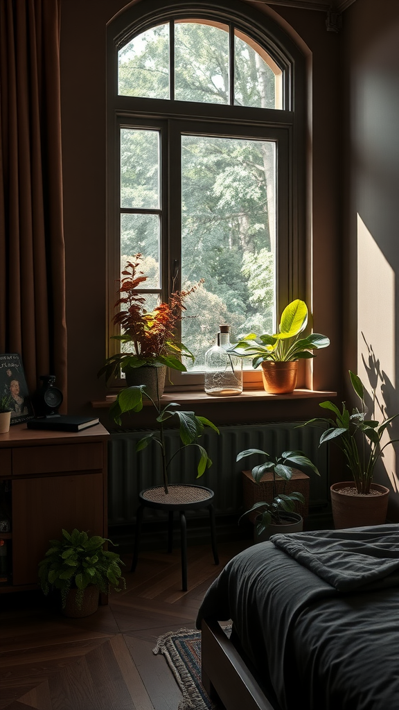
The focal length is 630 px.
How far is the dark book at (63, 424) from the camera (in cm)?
280.3
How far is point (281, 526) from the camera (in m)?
3.11
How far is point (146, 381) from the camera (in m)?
3.23
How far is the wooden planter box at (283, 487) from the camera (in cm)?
338.3
